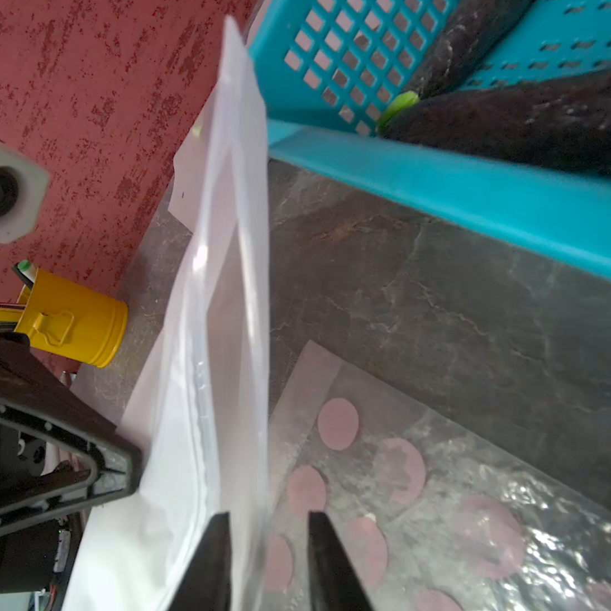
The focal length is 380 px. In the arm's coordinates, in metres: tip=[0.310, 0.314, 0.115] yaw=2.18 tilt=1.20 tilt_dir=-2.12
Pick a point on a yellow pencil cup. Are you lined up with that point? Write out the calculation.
Yellow pencil cup: at (72, 321)
Where the gripper would land, going straight down: (445, 554)
Gap right in the picture ≈ -0.368 m
Gap up in the picture ≈ 0.234 m
Picture right, in the arm's axes = (cos(yaw), sin(yaw)) = (cos(2.18), sin(2.18)) = (-0.572, 0.820)
Picture up, in the arm's axes = (-sin(yaw), cos(yaw)) = (-0.820, -0.572)
Move = gap right * picture right + gap up * picture up = -0.368 * (-0.572, 0.820) + 0.234 * (-0.820, -0.572) = (0.019, -0.436) m
Goal = tip + move = (0.310, 0.314) + (0.019, -0.436) = (0.329, -0.122) m
Length of the move = sqrt(0.019^2 + (-0.436)^2) = 0.436 m
Lined up (within 0.02 m)? 0.436 >= 0.02, so no
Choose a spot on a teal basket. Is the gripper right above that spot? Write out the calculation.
Teal basket: at (359, 42)
Where the gripper would land, going straight down: (445, 554)
Gap right in the picture ≈ 0.039 m (as if seen from straight overhead; perspective puts the point's pixel left of the landing spot)
Gap up in the picture ≈ 0.229 m
Picture right, in the arm's axes = (cos(yaw), sin(yaw)) = (cos(2.18), sin(2.18)) = (-0.572, 0.820)
Picture up, in the arm's axes = (-sin(yaw), cos(yaw)) = (-0.820, -0.572)
Move = gap right * picture right + gap up * picture up = 0.039 * (-0.572, 0.820) + 0.229 * (-0.820, -0.572) = (-0.210, -0.099) m
Goal = tip + move = (0.310, 0.314) + (-0.210, -0.099) = (0.100, 0.215) m
Length of the move = sqrt((-0.210)^2 + (-0.099)^2) = 0.232 m
Lined up (within 0.02 m)? 0.232 >= 0.02, so no
